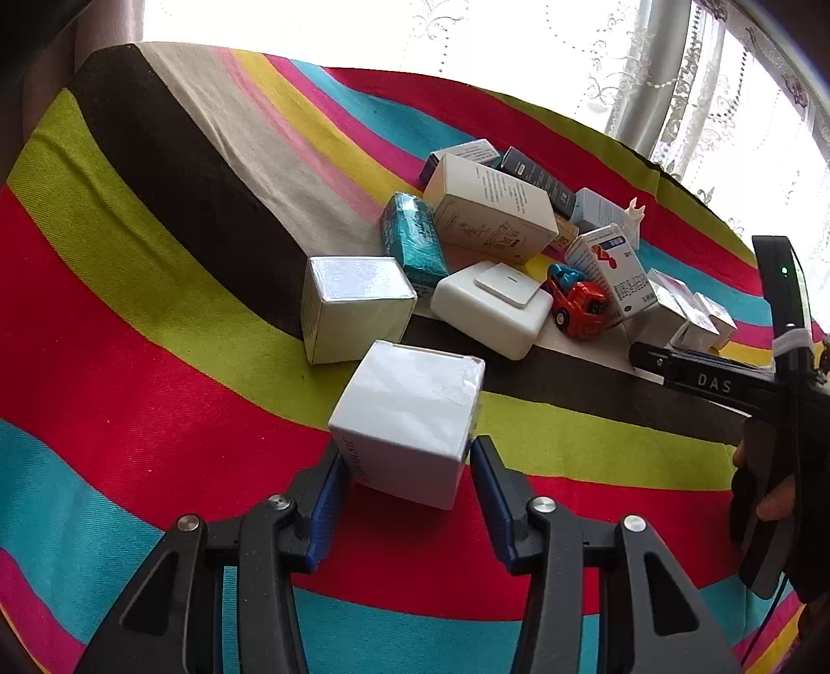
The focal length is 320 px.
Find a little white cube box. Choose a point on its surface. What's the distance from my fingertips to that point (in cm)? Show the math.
Where the fingertips would meet: at (409, 440), depth ≈ 13.1 cm
Little white cube box: at (409, 415), depth ≈ 9.2 cm
Ahead = object depth − fingertip depth = 9.2 − 13.1 = -3.9 cm
Right of the fingertips ≈ 0.0 cm
Down from the fingertips ≈ -1.8 cm
Straight-line distance = √(ahead² + right² + down²) = √((-3.9)² + 0.0² + (-1.8)²) = 4.3 cm
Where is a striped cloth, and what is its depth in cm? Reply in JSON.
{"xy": [155, 310], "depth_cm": 10.4}
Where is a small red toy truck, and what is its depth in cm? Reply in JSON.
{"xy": [579, 306], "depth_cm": 18.8}
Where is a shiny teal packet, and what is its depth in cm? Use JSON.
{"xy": [415, 246], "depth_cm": 17.3}
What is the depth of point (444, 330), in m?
0.178
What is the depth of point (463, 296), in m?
0.164
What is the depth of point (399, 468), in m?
0.096
